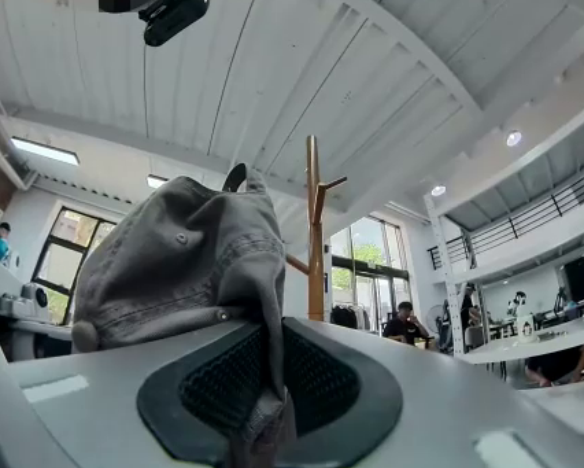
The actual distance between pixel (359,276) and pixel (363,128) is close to 458 cm.
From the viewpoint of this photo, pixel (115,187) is 279 cm away.
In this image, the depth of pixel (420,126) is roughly 174 cm.
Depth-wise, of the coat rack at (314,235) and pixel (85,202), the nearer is the coat rack at (314,235).
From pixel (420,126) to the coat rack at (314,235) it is 206 cm.
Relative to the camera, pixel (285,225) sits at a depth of 374 cm.
